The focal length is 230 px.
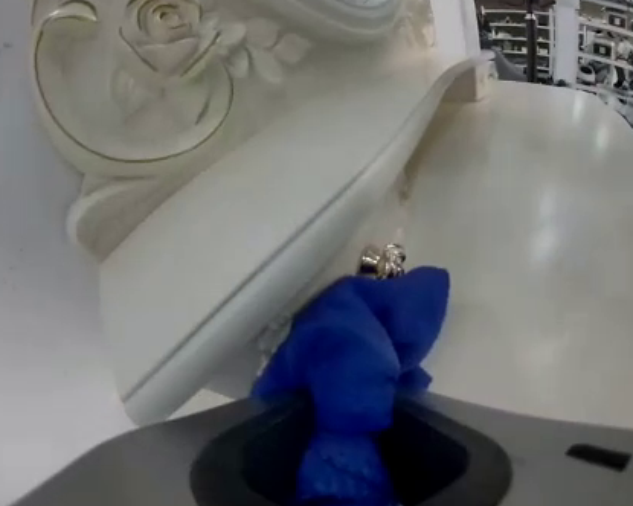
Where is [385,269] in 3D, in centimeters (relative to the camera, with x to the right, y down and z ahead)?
(3.6, 0.8, 11.8)

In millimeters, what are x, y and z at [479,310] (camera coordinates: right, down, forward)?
(96, 33, 113)

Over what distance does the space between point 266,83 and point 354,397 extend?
0.741 feet

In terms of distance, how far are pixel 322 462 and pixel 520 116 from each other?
1.622ft

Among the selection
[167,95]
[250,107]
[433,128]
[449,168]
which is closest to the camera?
[167,95]

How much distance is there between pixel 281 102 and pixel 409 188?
5.64 inches

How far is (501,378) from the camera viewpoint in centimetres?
8.5

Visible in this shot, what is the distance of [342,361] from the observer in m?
0.081

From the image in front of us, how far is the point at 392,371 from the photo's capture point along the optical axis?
0.081 metres

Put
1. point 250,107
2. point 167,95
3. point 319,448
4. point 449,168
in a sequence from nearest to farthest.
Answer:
point 319,448
point 167,95
point 250,107
point 449,168

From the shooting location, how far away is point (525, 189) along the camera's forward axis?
16.2 centimetres

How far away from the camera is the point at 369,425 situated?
6.9 centimetres

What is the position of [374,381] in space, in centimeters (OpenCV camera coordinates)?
(2.1, 4.8, 7.6)

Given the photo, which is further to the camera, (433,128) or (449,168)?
(433,128)

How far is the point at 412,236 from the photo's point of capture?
168 millimetres

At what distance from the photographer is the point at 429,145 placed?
0.869 feet

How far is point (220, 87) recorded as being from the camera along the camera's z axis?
5.70 inches

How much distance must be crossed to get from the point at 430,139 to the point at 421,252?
211 millimetres

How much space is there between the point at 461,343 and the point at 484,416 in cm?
6.0

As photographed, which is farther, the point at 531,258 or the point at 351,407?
the point at 531,258

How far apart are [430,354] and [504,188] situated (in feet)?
0.580

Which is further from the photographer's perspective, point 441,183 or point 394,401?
point 441,183

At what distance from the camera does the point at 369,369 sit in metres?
0.078
